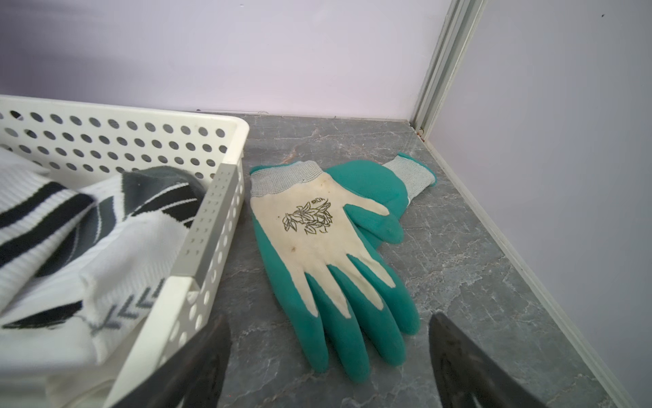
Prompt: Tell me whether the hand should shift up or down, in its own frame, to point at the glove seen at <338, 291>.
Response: In the tool frame, pointing straight at the glove seen at <338, 291> requires the gripper to move down.

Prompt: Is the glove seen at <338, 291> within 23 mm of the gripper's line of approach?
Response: No.

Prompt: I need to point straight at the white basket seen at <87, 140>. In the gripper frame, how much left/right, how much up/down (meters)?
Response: The gripper should go 0.218 m left and 0.039 m up.

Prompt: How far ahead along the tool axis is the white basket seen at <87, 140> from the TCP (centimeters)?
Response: 14.0 cm ahead.

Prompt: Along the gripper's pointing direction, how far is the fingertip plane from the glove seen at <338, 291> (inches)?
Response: 2.2 in ahead.

